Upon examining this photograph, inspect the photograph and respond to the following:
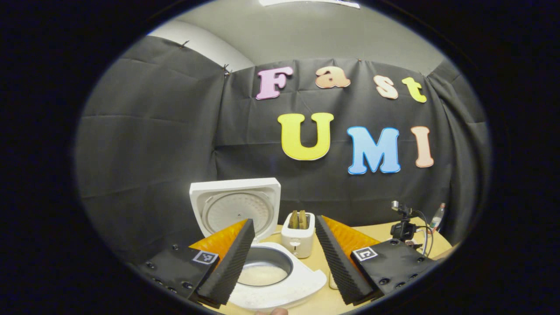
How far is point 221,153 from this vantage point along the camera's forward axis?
0.98 metres

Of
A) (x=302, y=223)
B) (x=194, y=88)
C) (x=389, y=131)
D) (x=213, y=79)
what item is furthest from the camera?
(x=213, y=79)

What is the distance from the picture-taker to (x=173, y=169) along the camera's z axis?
640mm

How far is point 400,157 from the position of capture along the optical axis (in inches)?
24.68

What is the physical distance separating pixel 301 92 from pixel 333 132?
39.7 centimetres

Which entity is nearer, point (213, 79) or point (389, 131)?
point (389, 131)

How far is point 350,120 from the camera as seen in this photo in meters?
0.76

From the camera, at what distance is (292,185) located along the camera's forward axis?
84.9 centimetres

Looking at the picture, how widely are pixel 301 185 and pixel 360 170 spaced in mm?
374

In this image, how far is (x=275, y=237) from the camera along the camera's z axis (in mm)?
674

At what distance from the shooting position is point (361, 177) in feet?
2.36

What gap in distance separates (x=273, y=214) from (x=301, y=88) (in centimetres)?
91.4

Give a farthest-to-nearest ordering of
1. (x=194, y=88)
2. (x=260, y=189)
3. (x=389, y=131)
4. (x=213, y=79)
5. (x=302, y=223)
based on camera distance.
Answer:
1. (x=213, y=79)
2. (x=194, y=88)
3. (x=389, y=131)
4. (x=302, y=223)
5. (x=260, y=189)

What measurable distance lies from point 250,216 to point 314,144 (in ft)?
2.02

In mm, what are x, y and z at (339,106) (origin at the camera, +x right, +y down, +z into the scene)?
(380, -397, 781)

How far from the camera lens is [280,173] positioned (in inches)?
34.37

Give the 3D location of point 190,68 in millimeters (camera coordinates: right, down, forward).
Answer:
(-662, -768, 653)

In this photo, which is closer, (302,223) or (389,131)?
(302,223)

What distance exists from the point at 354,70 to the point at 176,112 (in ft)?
4.19

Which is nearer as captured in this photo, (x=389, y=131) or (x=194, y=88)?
(x=389, y=131)

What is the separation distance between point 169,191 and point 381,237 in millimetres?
1210

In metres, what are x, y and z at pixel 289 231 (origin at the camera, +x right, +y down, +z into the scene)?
(0.034, 0.317, 0.484)

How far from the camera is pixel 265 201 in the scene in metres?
0.39
